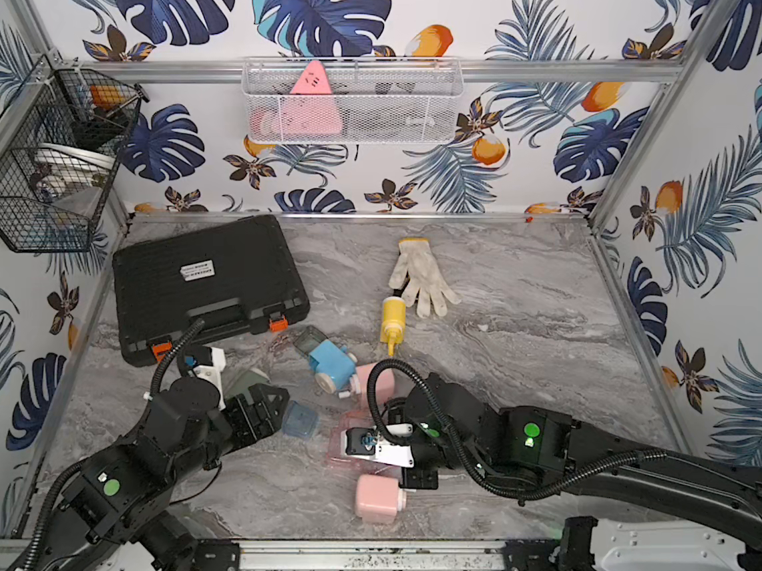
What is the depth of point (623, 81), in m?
1.00
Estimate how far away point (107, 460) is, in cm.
51.9
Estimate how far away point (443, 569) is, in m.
0.77
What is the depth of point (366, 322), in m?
1.05
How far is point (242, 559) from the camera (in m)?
0.78
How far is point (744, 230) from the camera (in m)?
0.83
